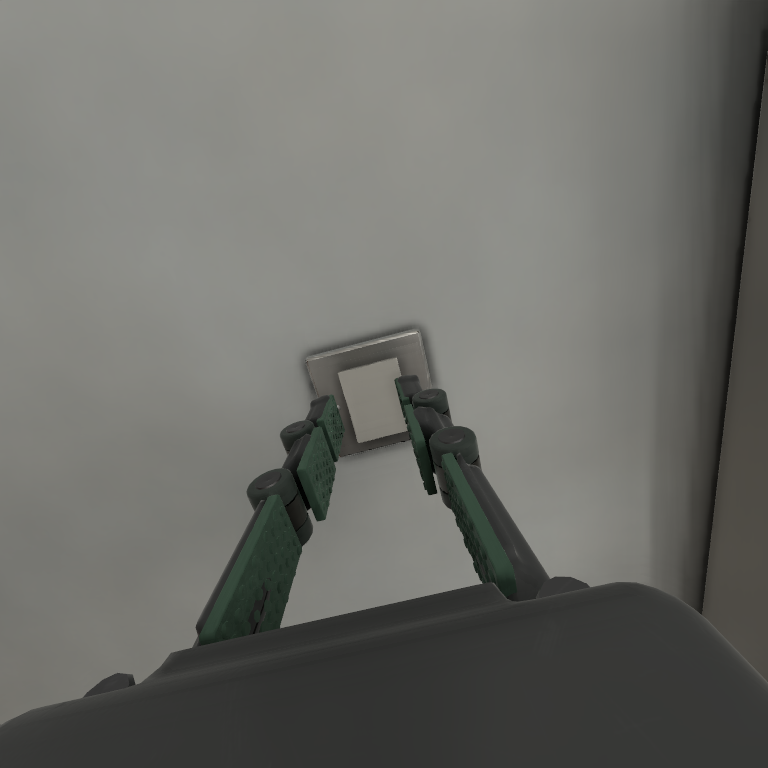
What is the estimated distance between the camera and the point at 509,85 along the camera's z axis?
0.195 m

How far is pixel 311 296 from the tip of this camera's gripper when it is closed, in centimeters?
10.9

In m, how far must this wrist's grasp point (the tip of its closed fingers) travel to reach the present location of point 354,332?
0.091

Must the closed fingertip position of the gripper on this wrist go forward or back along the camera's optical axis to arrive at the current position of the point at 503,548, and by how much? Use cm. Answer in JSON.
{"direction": "back", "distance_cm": 10.1}

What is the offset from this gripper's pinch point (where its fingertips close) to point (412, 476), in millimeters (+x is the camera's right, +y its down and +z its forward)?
(32, 61, 113)

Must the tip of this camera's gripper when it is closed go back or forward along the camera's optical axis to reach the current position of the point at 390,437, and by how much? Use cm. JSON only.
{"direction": "forward", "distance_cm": 8.9}

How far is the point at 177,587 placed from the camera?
0.310 m

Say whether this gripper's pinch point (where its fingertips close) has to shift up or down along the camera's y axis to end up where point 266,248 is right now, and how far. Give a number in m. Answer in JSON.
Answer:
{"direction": "up", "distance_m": 0.109}

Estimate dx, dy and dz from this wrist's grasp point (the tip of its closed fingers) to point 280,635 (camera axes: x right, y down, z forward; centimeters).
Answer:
(-0.8, 1.9, -12.0)

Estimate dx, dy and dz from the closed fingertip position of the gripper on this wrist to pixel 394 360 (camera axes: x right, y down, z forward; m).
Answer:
(0.015, -0.036, 0.064)

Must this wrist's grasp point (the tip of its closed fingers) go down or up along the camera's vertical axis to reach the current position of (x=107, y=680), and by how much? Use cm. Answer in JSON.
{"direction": "down", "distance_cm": 2.7}

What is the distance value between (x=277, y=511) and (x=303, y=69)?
0.236 m

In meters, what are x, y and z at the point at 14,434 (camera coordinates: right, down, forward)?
(-0.283, 0.039, 0.251)

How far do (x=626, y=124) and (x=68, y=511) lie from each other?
502 millimetres

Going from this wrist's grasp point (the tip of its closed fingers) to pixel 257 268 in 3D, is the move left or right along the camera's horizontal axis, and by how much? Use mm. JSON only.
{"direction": "left", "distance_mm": 78}

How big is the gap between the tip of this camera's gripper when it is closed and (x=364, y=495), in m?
0.141

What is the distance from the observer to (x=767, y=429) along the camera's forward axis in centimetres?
24.4

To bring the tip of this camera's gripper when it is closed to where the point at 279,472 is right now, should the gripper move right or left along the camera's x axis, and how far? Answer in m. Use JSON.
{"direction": "left", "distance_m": 0.029}

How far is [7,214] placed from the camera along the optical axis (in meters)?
0.203

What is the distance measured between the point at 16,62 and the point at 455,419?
0.343 metres
